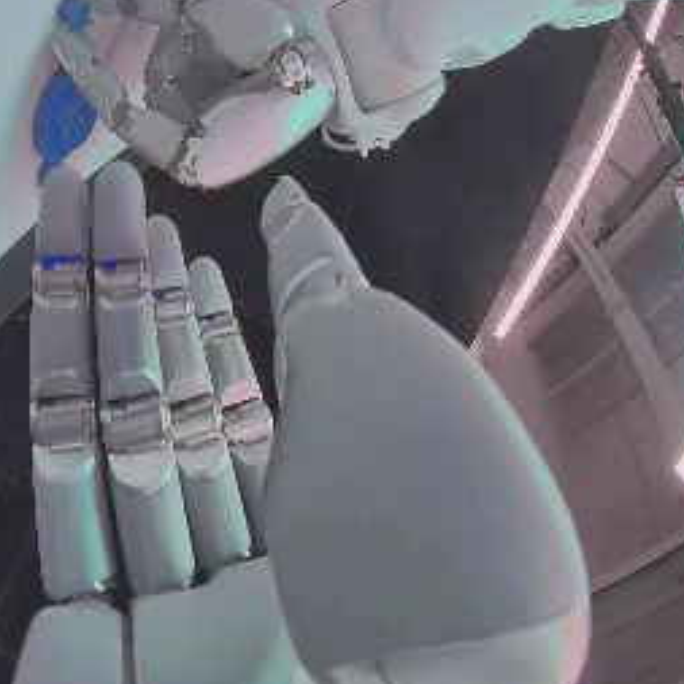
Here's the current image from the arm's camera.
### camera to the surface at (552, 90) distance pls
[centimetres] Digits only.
92.1

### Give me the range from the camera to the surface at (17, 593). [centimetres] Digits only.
46.3

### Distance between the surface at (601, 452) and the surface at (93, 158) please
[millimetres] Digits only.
2823

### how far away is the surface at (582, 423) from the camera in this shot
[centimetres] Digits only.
232.4

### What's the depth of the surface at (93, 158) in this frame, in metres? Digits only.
0.275

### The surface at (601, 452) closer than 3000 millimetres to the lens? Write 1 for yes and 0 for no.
1

